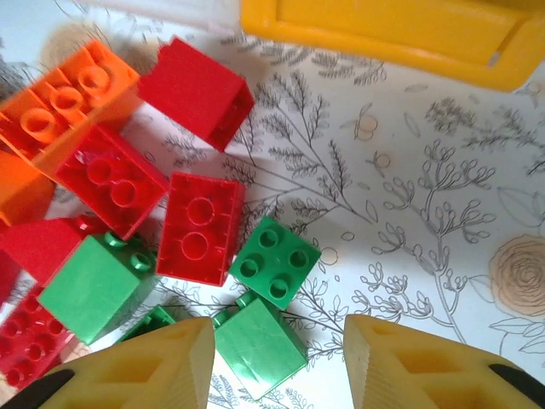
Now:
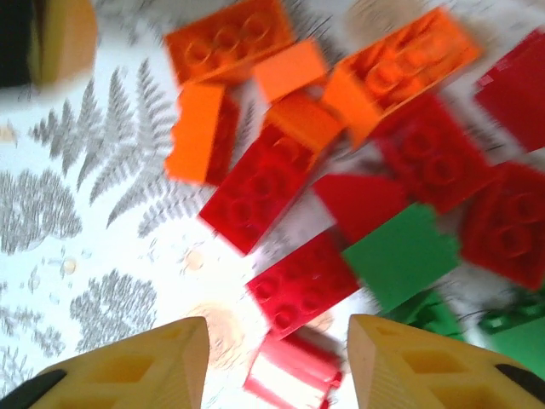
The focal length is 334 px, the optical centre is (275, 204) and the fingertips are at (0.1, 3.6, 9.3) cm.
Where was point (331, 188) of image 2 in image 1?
[15, 240]
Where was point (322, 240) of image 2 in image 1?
[34, 289]
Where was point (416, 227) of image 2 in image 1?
[95, 257]
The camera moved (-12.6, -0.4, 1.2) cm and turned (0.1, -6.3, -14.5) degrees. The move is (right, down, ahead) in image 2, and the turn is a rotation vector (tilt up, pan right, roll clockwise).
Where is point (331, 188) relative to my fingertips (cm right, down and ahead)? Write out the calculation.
In image 1: (15, 240)
Lens distortion: small
With the camera's turn undone = (15, 240) rotated by (-0.1, 6.3, 14.5) degrees = (69, 181)
Disparity in x = 69 - 331 = -262 px
Pixels from centre = 69 - 275 = -206 px
Depth = (focal length × move right - pixels from centre × move ahead) / disparity = (334 × (-12.6) - (-206) × 1.2) / (-262) = (-4208.4 - (-247.2)) / (-262) = -3961.2 / (-262) = 15.1 cm
Right of the camera = (x - centre x) × depth / focal length = (331 - 275) × 15.1 / 334 = 2.5 cm
Down from the camera = (y - centre y) × depth / focal length = (188 - 204) × 15.1 / 334 = -0.7 cm
From the fingertips = (right, down, depth) - fingertips = (2.5, -0.7, 15.1) - (0.1, 3.6, 9.3) = (2.4, -4.3, 5.8) cm
Between the fingers? no
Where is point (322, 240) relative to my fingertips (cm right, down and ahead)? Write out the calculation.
In image 1: (34, 289)
Lens distortion: small
With the camera's turn undone = (34, 289) rotated by (-0.1, 6.3, 14.5) degrees = (73, 229)
Disparity in x = 73 - 322 = -249 px
Pixels from centre = 73 - 275 = -202 px
Depth = (focal length × move right - pixels from centre × move ahead) / disparity = (334 × (-12.6) - (-202) × 1.2) / (-249) = (-4208.4 - (-242.4)) / (-249) = -3966 / (-249) = 15.9 cm
Right of the camera = (x - centre x) × depth / focal length = (322 - 275) × 15.9 / 334 = 2.2 cm
Down from the camera = (y - centre y) × depth / focal length = (240 - 204) × 15.9 / 334 = 1.7 cm
From the fingertips = (right, down, depth) - fingertips = (2.2, 1.7, 15.9) - (0.1, 3.6, 9.3) = (2.1, -1.9, 6.6) cm
Between the fingers? no
